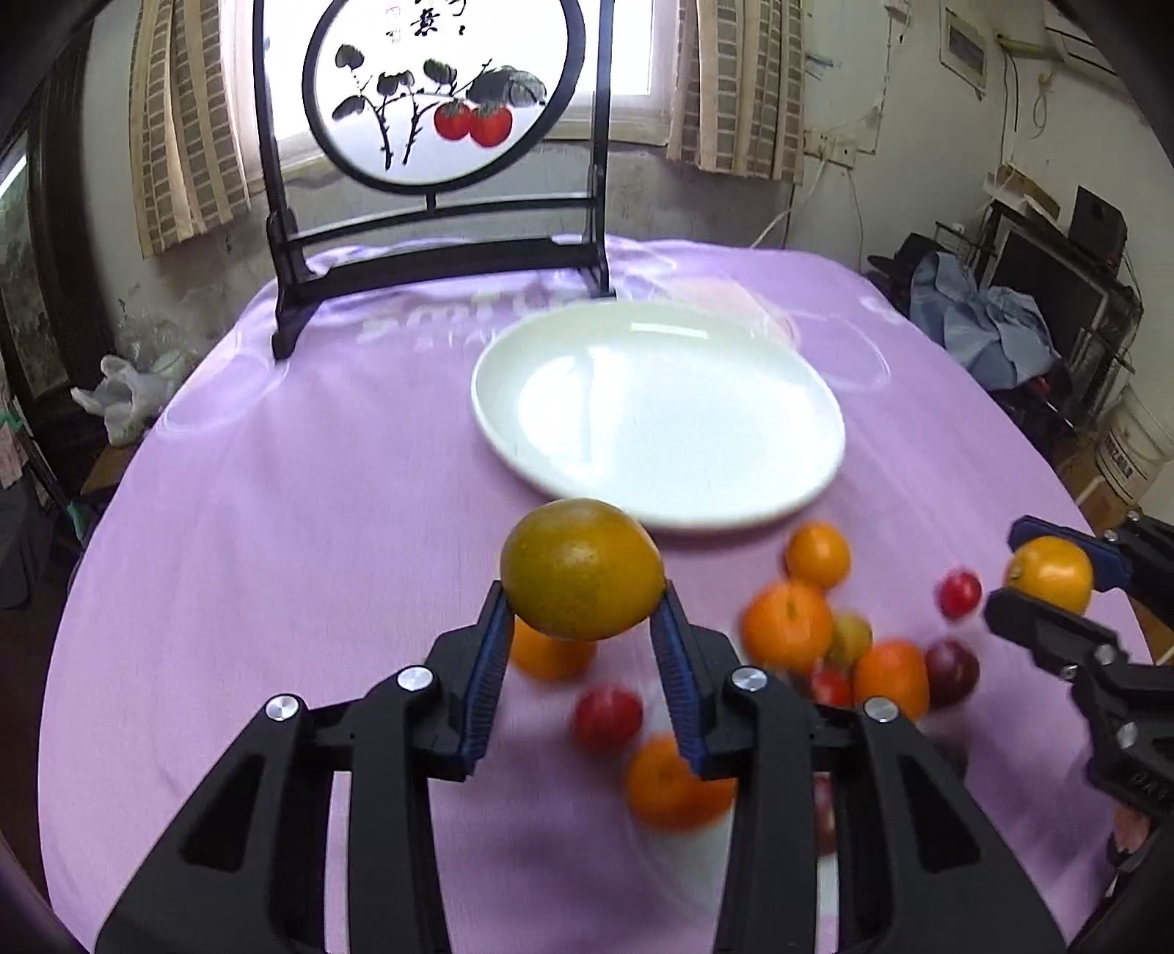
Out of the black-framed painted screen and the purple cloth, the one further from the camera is the black-framed painted screen.
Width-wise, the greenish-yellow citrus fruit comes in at 37 millimetres.
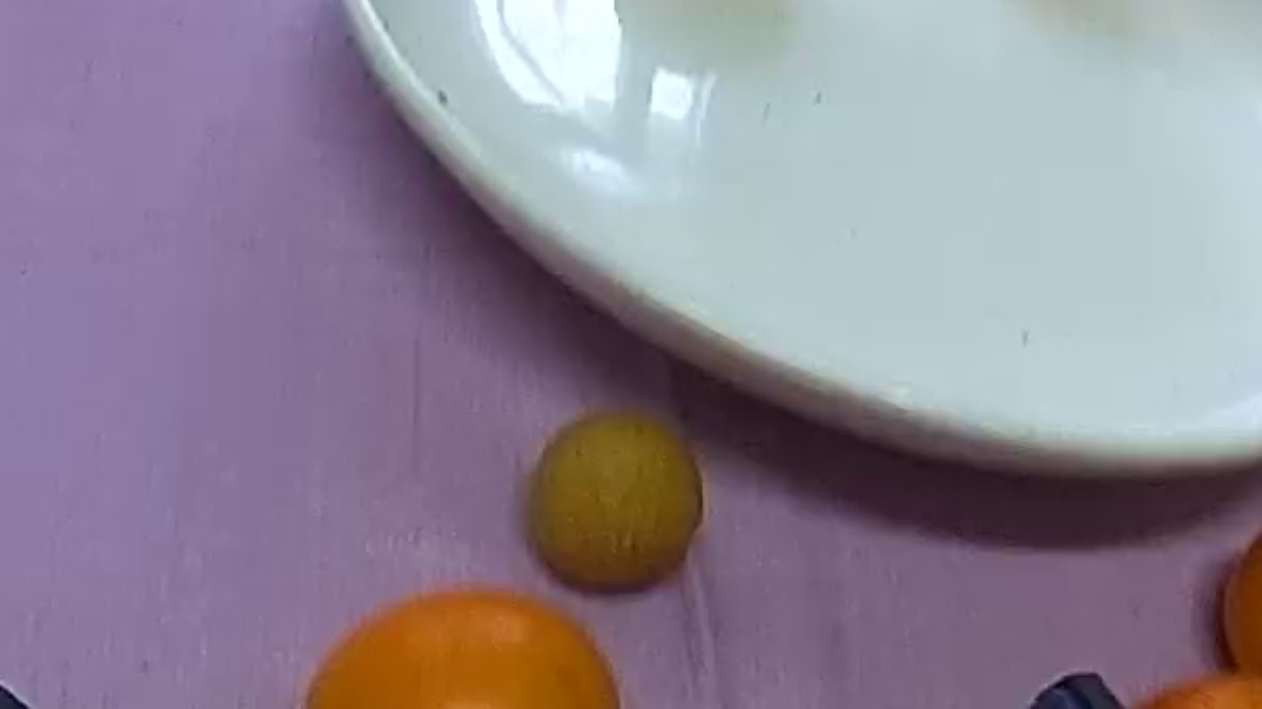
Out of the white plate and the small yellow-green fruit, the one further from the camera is the white plate.
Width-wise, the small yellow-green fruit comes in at 26 millimetres.
